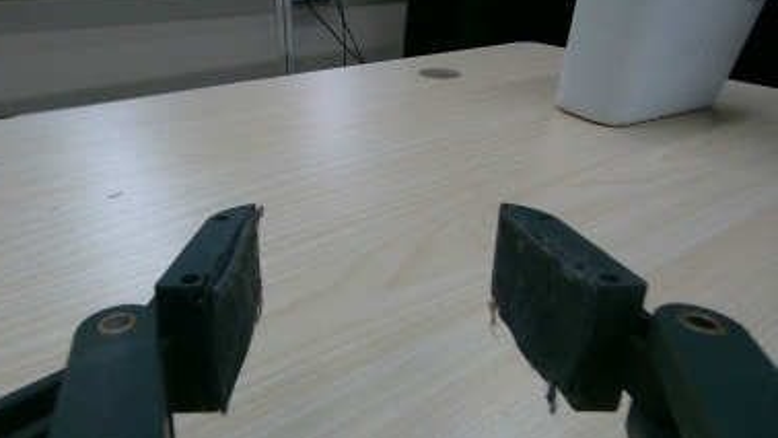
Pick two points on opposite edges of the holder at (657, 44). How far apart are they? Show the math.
True span ≈ 14.5 cm
Opposite edges: (567, 44), (744, 44)
Span in the image = 744 − 567 = 177 px
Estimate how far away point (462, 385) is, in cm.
15.2
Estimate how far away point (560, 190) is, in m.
0.271
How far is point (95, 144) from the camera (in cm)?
33.0
